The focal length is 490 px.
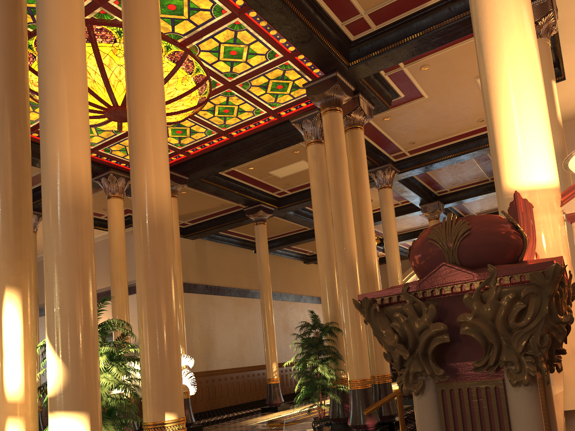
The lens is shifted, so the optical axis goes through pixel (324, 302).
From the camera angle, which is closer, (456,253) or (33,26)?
(456,253)

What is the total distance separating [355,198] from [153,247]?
502 cm

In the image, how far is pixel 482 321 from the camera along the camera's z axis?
1.05m

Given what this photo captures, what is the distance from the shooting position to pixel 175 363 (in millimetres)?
4291

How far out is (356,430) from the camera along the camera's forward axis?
754 cm

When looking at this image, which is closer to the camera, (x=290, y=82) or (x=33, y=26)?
(x=33, y=26)

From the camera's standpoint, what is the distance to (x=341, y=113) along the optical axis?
8.16 meters

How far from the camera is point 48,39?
3.78 m

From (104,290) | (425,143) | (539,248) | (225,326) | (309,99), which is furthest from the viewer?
(225,326)

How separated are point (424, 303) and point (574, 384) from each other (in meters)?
1.91

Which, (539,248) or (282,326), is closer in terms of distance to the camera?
(539,248)

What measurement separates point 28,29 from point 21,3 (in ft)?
9.13

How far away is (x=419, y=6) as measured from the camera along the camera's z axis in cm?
707

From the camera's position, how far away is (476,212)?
1872cm

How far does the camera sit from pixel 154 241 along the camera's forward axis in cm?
434

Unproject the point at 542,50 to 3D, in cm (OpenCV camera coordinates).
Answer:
(297, -351, 680)

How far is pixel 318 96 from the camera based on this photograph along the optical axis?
812 cm

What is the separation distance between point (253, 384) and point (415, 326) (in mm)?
18137

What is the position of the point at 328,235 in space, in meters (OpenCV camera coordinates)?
(0.02, -1.24, 9.01)

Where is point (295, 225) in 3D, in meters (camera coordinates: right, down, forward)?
(-1.16, -2.79, 17.76)

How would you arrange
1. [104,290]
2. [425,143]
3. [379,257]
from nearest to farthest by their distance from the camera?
[425,143]
[104,290]
[379,257]

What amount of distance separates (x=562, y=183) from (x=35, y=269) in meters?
12.2

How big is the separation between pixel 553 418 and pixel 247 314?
1816cm
